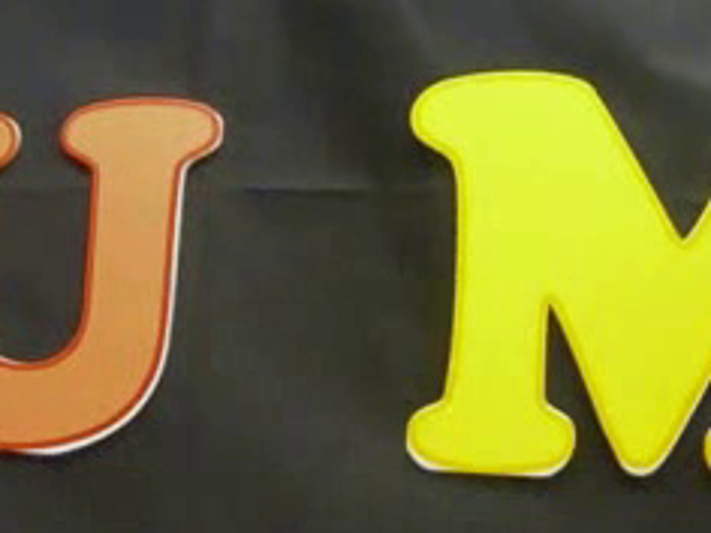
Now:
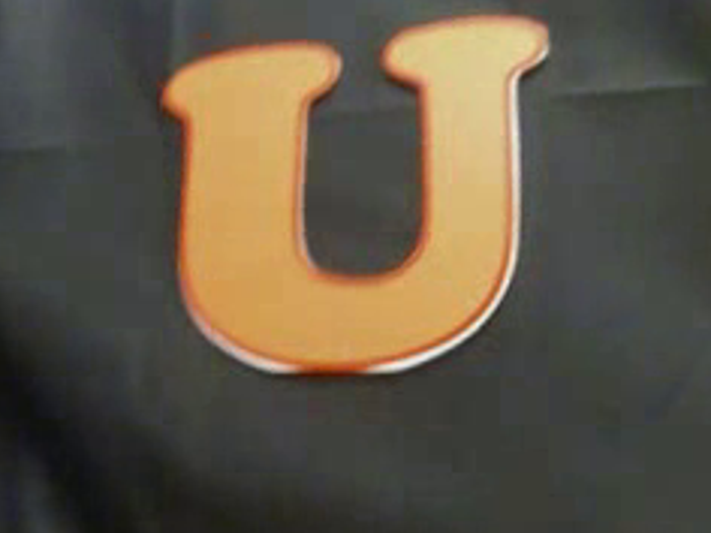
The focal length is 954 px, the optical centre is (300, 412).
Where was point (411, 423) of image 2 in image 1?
[64, 504]
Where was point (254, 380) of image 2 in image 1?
out of view
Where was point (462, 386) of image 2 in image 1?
[113, 473]
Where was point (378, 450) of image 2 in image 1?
[33, 526]
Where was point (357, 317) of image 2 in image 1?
[16, 399]
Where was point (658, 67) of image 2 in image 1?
[331, 167]
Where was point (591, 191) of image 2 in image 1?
[241, 292]
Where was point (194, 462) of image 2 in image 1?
out of view
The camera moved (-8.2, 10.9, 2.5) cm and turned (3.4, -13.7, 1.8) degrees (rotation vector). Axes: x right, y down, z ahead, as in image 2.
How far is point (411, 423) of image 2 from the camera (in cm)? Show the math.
Match in image 1: (64, 504)
Lens distortion: too large to triangulate
Depth ≈ 63.6 cm
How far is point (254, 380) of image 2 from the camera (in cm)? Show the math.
Match in image 1: out of view, so can't triangulate
Depth ≈ 69.6 cm
